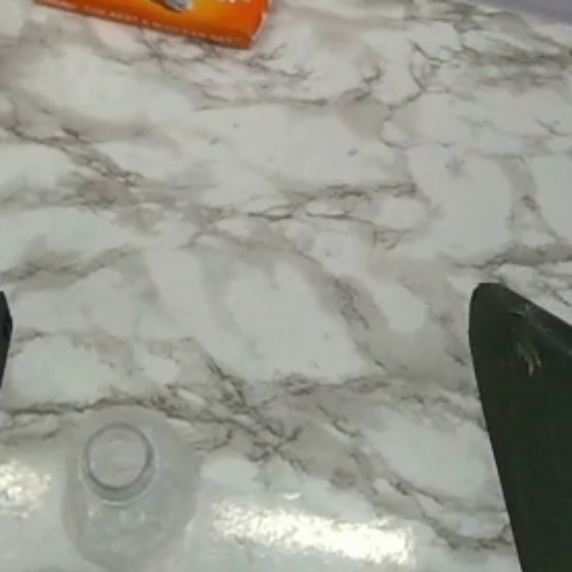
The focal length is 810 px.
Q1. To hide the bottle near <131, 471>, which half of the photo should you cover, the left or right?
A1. Left

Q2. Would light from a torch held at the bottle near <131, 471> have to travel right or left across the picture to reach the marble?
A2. Right

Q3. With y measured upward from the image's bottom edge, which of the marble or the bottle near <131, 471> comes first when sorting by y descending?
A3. The marble

